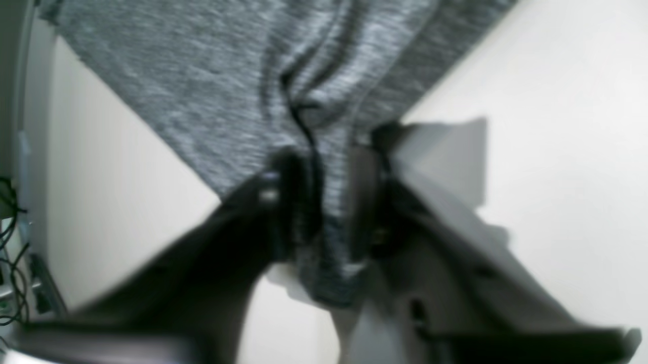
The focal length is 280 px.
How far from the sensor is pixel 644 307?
7.3 centimetres

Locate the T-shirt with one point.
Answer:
(212, 76)
